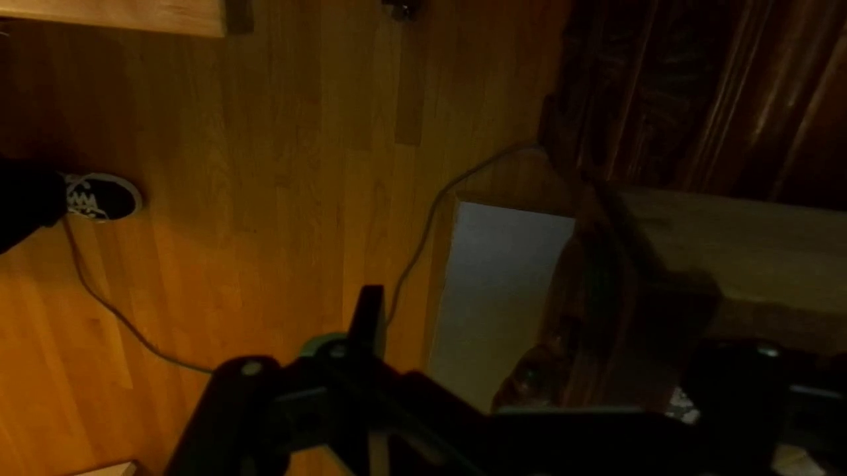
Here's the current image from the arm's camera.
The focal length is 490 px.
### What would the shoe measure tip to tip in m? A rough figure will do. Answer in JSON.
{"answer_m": 0.2}

